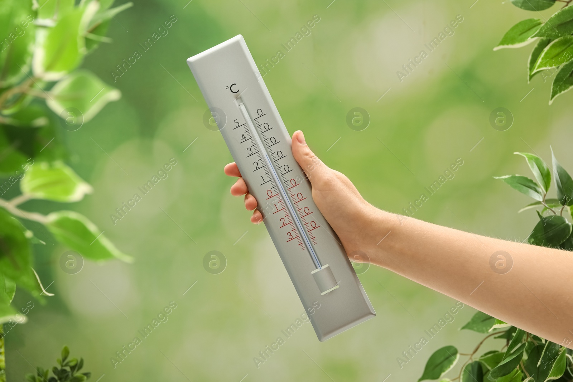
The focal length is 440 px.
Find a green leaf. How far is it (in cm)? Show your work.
Pixel: (83, 236)
Opposite edges: (47, 215), (131, 261)
Span in the image = √((131 - 47)² + (261 - 215)²) = 96 px
True span ≈ 7.0 cm
Depth = focal length · true span / span in the image = 440 · 7.0 / 96 = 32.1 cm
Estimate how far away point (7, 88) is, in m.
0.315
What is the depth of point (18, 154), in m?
0.307
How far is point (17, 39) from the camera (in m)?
0.313
